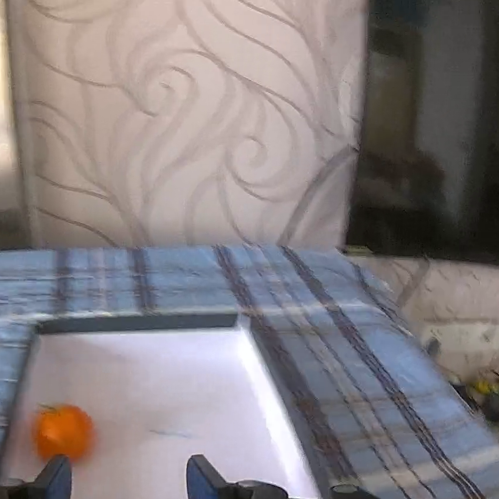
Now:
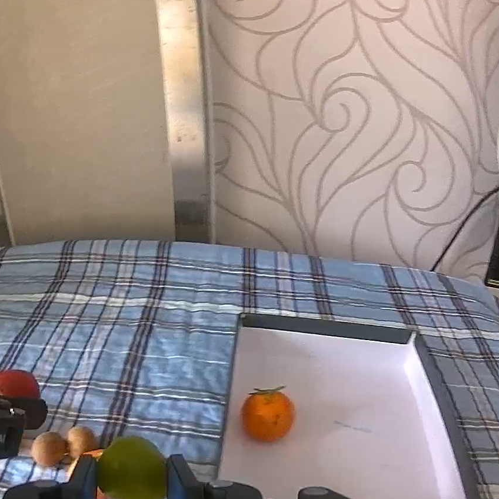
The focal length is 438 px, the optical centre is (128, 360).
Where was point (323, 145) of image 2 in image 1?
[146, 130]
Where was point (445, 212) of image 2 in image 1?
[289, 184]
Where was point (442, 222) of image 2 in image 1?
[287, 195]
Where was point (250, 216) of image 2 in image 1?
[73, 216]
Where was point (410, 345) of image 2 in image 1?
[240, 329]
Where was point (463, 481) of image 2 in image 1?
[315, 476]
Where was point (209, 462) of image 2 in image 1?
hidden
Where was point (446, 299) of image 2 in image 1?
[292, 273]
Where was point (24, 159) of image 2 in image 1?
out of view
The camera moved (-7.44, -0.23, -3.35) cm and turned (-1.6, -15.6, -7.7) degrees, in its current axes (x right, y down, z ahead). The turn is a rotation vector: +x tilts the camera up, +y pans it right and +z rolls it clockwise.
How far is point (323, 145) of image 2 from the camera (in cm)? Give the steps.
Same point in image 1: (146, 130)
Lens distortion: too large to triangulate
Depth ~ 53.3 cm
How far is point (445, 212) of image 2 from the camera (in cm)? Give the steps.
Same point in image 1: (289, 184)
Lens distortion: too large to triangulate
Depth ~ 52.2 cm
